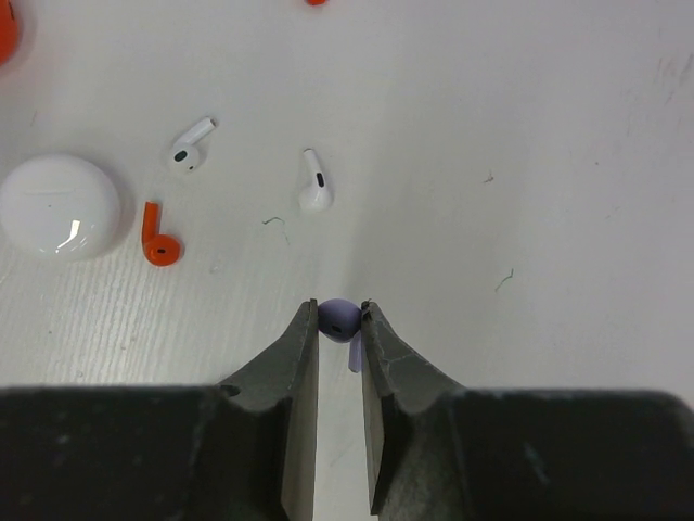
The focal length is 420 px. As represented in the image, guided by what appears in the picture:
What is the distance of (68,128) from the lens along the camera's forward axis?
20.2 cm

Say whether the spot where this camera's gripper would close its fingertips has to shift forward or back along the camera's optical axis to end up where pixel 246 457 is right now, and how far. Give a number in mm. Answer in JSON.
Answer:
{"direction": "back", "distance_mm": 99}

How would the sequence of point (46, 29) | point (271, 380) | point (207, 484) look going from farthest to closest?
point (46, 29)
point (271, 380)
point (207, 484)

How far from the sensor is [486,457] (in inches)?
1.27

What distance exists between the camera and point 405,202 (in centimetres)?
23.3

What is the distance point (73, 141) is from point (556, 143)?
26.2cm

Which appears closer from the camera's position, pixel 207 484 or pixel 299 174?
pixel 207 484

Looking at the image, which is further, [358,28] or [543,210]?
[543,210]

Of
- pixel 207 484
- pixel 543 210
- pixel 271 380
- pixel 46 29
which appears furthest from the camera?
pixel 543 210

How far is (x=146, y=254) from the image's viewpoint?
7.89 inches

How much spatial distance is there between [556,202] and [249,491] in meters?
0.25

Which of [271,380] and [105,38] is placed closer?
[271,380]

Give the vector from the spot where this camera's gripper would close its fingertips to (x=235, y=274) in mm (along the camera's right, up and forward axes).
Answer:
(-55, 11, 68)

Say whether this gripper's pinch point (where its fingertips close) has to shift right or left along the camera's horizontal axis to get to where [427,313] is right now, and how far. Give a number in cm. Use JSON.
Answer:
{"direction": "right", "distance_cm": 4.7}

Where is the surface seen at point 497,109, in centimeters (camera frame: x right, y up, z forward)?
(8.7, 8.8, 24.2)

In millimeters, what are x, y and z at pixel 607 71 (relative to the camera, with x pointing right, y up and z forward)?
(159, 116, 255)

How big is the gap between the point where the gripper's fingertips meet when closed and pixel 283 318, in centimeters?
8.0

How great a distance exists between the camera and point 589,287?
255 millimetres

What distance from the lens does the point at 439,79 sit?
0.24m

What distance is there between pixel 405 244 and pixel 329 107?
84mm

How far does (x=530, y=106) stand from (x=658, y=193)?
10.1cm

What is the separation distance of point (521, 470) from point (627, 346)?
283mm

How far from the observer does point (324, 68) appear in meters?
0.22

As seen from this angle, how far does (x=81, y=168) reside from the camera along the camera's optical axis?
18.9cm

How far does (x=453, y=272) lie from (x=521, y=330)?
0.178ft

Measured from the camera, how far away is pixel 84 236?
7.37 inches

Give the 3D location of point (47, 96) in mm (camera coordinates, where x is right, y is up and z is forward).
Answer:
(-144, 79, 201)
